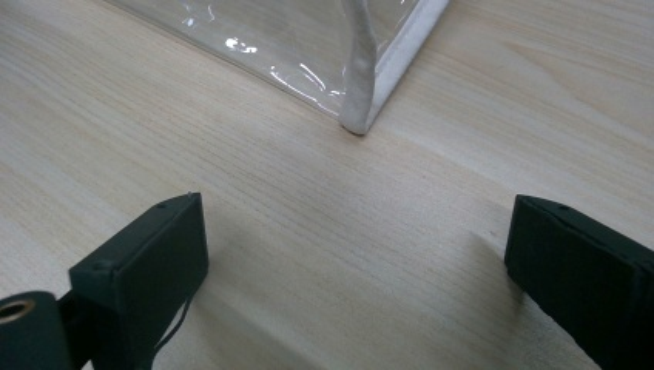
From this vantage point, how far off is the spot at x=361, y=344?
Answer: Depth: 8.9 cm.
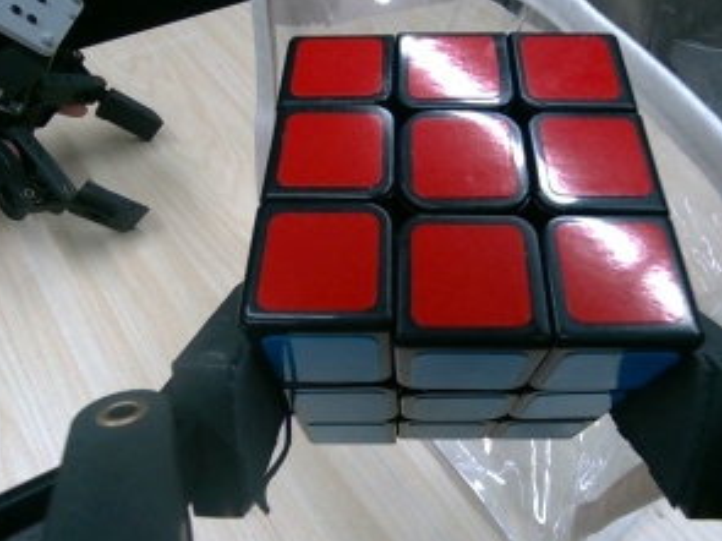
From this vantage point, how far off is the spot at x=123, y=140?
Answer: Depth: 41.4 cm.
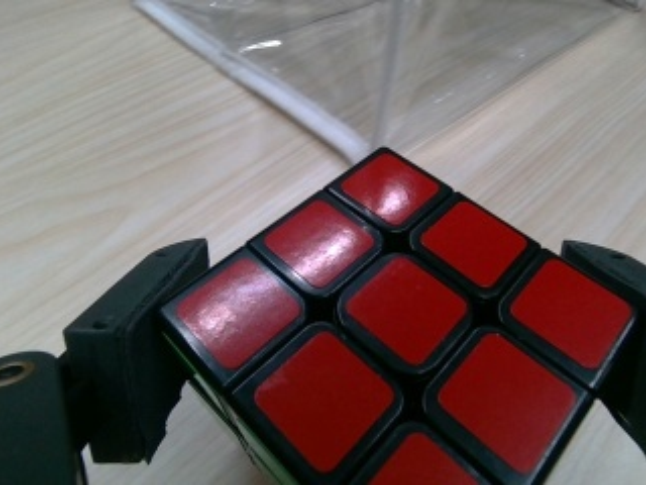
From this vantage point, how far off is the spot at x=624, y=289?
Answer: Depth: 6.7 cm.
